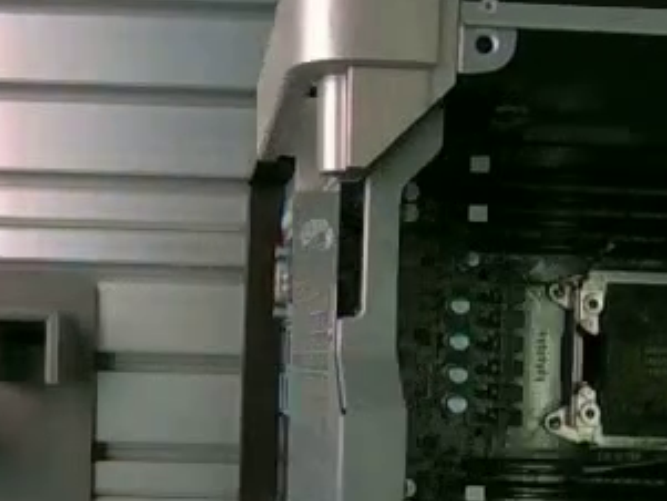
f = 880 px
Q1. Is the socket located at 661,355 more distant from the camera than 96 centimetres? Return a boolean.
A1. false

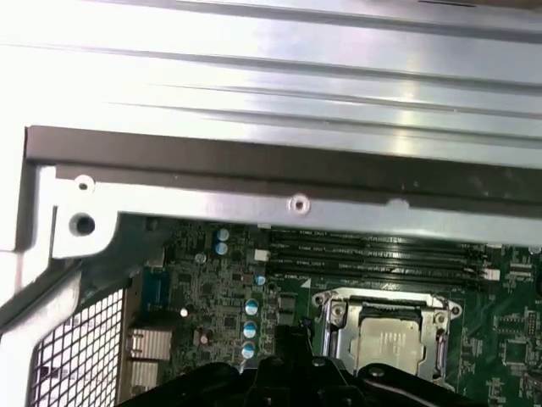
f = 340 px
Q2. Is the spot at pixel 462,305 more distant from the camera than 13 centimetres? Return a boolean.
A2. true

